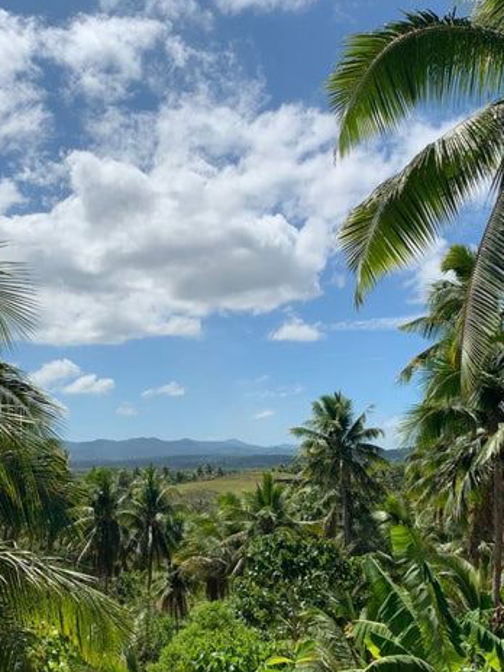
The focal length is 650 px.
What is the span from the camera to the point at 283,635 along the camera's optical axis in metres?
19.0

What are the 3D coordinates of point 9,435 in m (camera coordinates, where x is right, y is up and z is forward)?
(-2.07, -0.85, 5.50)

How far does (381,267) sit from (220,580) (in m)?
32.0

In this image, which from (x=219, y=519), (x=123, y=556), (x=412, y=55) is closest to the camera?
(x=412, y=55)

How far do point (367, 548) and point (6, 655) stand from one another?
2888 centimetres

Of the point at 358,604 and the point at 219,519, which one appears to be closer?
the point at 358,604

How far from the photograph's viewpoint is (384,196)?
6692mm

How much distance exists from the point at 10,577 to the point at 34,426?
1348mm

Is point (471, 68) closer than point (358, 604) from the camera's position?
Yes

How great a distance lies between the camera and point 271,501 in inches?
1244

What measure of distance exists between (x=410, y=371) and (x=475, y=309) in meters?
14.0

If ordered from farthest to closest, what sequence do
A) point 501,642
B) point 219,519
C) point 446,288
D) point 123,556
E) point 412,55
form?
point 123,556
point 219,519
point 446,288
point 412,55
point 501,642

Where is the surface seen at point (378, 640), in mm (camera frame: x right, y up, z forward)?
(1092, -2634, 5621)

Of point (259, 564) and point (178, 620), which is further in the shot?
point (178, 620)

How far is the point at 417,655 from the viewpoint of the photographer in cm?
548

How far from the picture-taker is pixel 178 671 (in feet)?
34.7

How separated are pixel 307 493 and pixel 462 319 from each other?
99.5ft

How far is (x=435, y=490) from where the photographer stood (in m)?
23.5

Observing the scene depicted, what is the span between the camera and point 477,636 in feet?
16.8

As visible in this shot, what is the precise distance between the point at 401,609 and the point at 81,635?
2.85 meters

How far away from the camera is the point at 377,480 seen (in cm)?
3464

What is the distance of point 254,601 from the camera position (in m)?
20.0

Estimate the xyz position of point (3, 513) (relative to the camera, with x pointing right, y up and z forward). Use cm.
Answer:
(-255, -182, 660)
